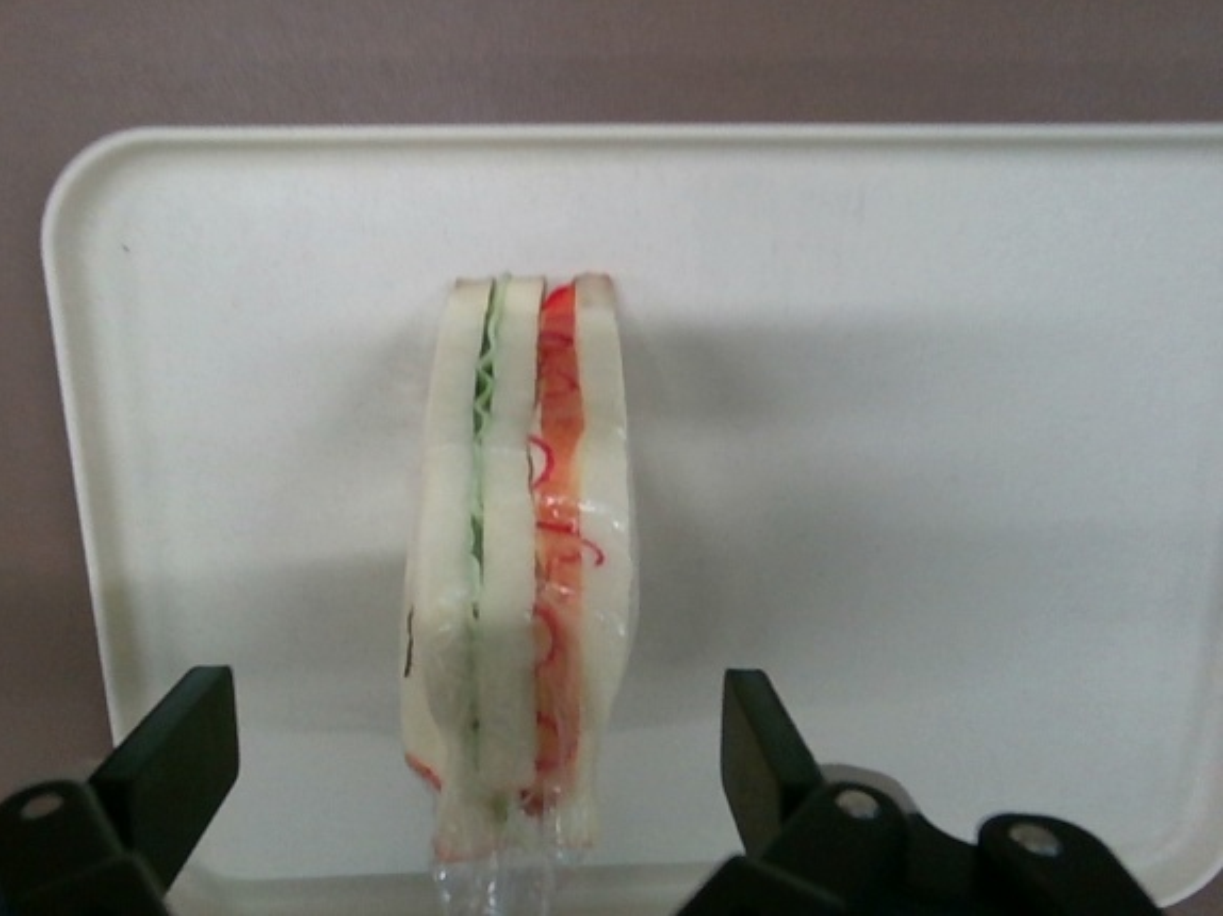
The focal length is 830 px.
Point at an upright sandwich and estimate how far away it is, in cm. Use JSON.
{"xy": [520, 578], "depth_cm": 17.7}
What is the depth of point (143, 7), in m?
0.225
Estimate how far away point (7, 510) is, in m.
0.256
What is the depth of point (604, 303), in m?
0.236
